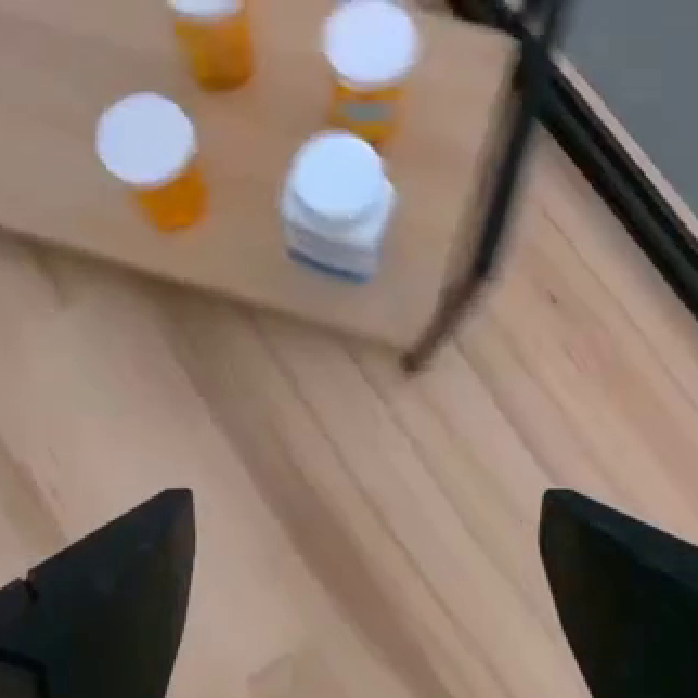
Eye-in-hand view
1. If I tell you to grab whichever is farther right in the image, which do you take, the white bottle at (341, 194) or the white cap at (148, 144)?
The white bottle.
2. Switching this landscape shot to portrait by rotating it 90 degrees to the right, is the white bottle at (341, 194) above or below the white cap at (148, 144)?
Below.
